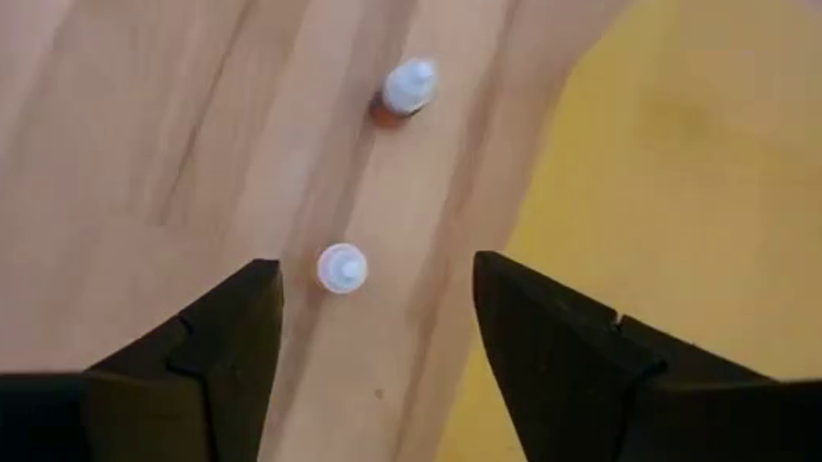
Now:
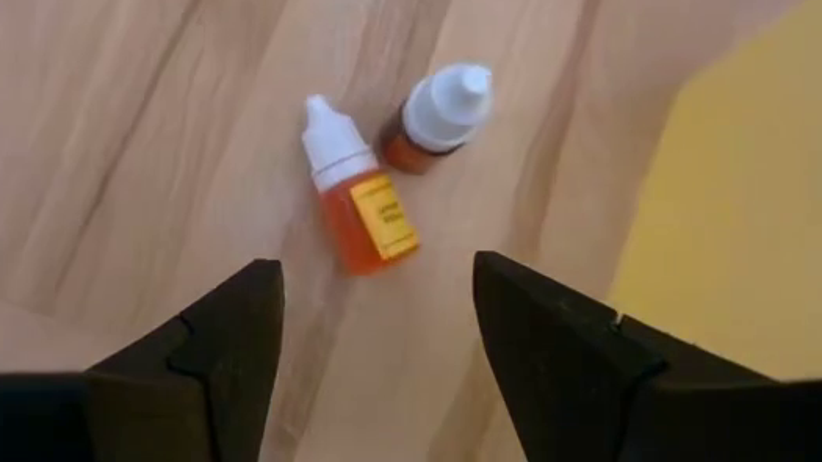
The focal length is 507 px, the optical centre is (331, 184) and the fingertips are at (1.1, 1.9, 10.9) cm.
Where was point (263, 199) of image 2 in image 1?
[295, 155]
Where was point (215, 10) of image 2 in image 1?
[257, 21]
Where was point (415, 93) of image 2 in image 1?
[390, 77]
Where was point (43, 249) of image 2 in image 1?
[156, 187]
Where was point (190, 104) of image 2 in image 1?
[243, 88]
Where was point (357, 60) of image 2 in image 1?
[352, 54]
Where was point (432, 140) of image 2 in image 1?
[401, 107]
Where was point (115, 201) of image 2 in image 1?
[198, 156]
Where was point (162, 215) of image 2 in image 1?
[229, 167]
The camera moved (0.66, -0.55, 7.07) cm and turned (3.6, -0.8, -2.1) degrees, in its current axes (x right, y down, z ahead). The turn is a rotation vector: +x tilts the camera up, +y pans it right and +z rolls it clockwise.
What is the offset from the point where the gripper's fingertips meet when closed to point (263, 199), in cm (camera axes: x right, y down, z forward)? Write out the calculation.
Match in image 1: (295, 155)
Lens distortion: small
Corrected for the turn = (295, 155) rotated by (-3.6, 0.8, 2.1) degrees = (303, 186)
Parallax in x = 303 − 263 = 40 px
Pixels from centre = 303 − 331 = -28 px
Depth = (focal length × move right − pixels from centre × move ahead) ÷ parallax = (507 × 0.66 − (-28) × 7.07) ÷ 40 = (334.62 − (-197.96)) ÷ 40 = 532.58 ÷ 40 = 13.3 cm
Right of the camera = (x − centre x) × depth ÷ focal length = (263 − 331) × 13.3 ÷ 507 = -1.8 cm
Down from the camera = (y − centre y) × depth ÷ focal length = (199 − 184) × 13.3 ÷ 507 = 0.4 cm
Offset = (right, down, depth) − fingertips = (-1.8, 0.4, 13.3) − (1.1, 1.9, 10.9) = (-2.9, -1.5, 2.4) cm
If I closed now, would that point be between the fingertips? no
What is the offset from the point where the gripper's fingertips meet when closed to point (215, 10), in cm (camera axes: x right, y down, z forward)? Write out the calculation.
Match in image 1: (257, 21)
Lens distortion: small
Corrected for the turn = (257, 21) rotated by (-3.6, 0.8, 2.1) degrees = (271, 53)
Parallax in x = 271 − 215 = 56 px
Pixels from centre = 271 − 331 = -60 px
Depth = (focal length × move right − pixels from centre × move ahead) ÷ parallax = (507 × 0.66 − (-60) × 7.07) ÷ 56 = (334.62 − (-424.2)) ÷ 56 = 758.82 ÷ 56 = 13.6 cm
Right of the camera = (x − centre x) × depth ÷ focal length = (215 − 331) × 13.6 ÷ 507 = -3.1 cm
Down from the camera = (y − centre y) × depth ÷ focal length = (10 − 184) × 13.6 ÷ 507 = -4.7 cm
Offset = (right, down, depth) − fingertips = (-3.1, -4.7, 13.6) − (1.1, 1.9, 10.9) = (-4.2, -6.6, 2.7) cm
If I closed now, would that point be between the fingertips? no
